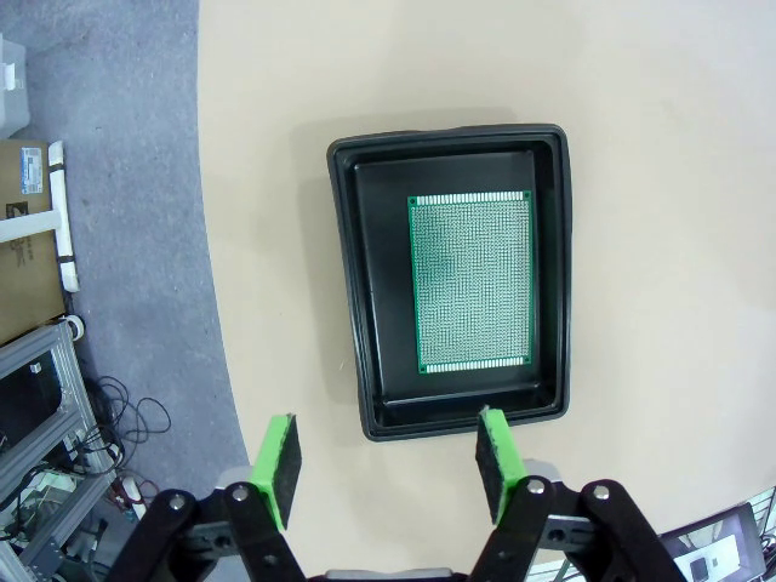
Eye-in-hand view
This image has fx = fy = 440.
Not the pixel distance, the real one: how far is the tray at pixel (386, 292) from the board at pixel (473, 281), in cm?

roughly 5.7 cm

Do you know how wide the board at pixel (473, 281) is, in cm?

roughly 7.9 cm

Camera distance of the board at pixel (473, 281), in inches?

roughly 11.1 in

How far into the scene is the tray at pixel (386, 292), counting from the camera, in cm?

roughly 28.2 cm

